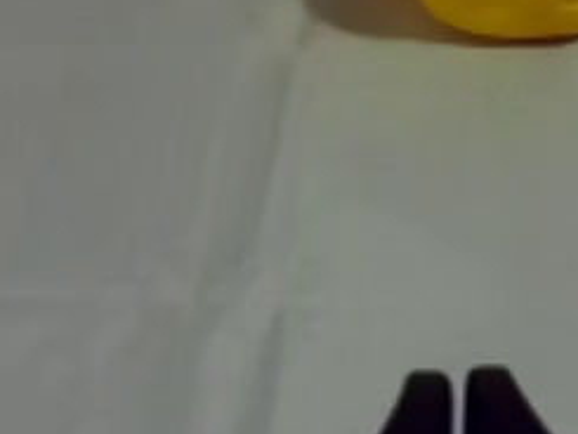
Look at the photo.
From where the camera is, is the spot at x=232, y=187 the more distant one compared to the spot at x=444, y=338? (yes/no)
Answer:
yes
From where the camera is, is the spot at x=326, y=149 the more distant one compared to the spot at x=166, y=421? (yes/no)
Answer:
yes
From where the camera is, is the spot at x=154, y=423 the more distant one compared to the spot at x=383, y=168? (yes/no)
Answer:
no
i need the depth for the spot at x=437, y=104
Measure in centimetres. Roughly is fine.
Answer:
It's 46 centimeters away.
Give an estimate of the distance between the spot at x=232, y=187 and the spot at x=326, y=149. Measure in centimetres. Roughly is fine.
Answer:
5 centimeters or so.
